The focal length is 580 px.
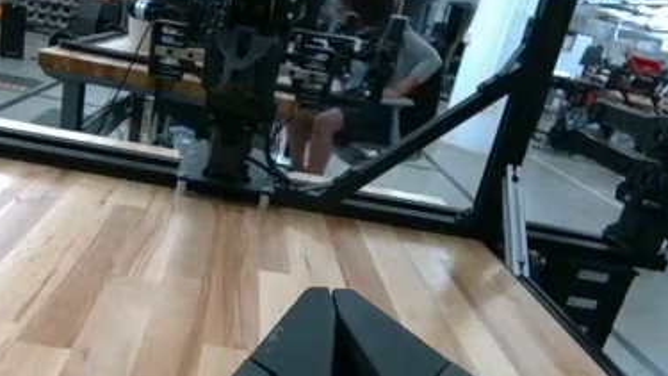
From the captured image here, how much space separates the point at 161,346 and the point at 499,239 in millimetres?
527

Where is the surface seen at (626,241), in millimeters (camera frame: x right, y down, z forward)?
(428, 80, 879)

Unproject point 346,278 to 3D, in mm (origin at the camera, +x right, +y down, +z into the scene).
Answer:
(12, 96, 606)

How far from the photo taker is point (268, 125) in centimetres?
70.4

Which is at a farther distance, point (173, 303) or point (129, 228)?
point (129, 228)

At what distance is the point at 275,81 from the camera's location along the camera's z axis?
0.617 meters

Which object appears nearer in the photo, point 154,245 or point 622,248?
point 154,245

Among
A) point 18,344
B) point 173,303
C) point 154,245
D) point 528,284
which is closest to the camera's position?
point 18,344

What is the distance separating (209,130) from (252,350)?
0.375 metres

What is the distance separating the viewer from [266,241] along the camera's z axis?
2.137 feet

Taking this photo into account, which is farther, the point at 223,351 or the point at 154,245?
the point at 154,245

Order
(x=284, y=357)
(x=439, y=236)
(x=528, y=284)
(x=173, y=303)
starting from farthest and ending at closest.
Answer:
(x=439, y=236) > (x=528, y=284) > (x=173, y=303) > (x=284, y=357)

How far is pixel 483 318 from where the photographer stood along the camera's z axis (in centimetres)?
59.1

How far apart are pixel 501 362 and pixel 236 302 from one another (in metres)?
0.241

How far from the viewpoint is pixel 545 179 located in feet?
17.464

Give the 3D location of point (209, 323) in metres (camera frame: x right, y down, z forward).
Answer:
(-0.103, 0.111, 0.463)

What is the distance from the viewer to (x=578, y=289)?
34.05 inches

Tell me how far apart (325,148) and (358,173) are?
0.190ft

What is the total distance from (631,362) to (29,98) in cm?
410.4

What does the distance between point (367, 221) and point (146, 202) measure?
0.978ft

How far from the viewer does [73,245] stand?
536mm

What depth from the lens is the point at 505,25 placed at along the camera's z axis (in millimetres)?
4386

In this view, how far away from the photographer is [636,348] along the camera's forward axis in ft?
9.082
